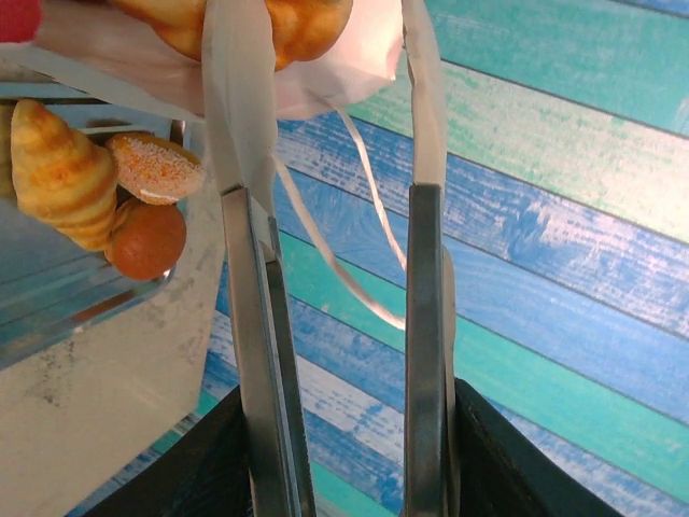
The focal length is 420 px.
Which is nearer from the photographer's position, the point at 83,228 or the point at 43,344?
the point at 83,228

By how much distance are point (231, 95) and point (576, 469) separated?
2.146 feet

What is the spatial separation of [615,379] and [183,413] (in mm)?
691

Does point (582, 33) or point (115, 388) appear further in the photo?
point (115, 388)

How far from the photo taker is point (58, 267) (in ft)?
1.334

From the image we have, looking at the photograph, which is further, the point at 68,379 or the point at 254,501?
the point at 68,379

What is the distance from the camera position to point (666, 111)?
0.416m

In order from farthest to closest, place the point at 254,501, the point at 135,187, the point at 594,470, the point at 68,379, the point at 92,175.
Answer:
the point at 594,470, the point at 68,379, the point at 135,187, the point at 92,175, the point at 254,501

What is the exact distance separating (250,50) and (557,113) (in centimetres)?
42.9

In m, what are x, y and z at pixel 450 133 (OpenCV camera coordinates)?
(0.126, -0.146, 0.501)

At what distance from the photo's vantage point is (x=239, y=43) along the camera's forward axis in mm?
119

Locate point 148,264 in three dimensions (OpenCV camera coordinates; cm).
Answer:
(-21.1, 0.9, 45.1)

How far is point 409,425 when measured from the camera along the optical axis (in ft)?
0.255

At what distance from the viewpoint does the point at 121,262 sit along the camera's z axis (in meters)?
0.437

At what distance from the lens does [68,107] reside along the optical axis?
0.348 m

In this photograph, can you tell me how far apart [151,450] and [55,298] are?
1.516 feet

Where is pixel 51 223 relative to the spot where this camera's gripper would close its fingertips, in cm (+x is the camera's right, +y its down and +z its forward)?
(-24.5, -6.0, 25.1)

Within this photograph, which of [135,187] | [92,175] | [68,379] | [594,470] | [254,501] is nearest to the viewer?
[254,501]

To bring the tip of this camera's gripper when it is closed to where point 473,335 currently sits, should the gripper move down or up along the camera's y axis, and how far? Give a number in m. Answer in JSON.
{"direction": "down", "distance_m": 0.073}

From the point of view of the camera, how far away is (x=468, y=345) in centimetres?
56.9

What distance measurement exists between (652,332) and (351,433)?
0.453m

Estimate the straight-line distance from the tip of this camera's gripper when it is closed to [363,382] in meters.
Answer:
0.583

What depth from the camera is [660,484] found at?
523 millimetres

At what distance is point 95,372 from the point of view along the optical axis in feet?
1.693

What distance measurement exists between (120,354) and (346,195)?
36.3 cm

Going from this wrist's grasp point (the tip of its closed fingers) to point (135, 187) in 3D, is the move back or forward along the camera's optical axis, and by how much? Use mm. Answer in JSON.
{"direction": "forward", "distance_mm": 311}

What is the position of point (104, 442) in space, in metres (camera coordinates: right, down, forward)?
(-0.342, 0.265, 0.596)
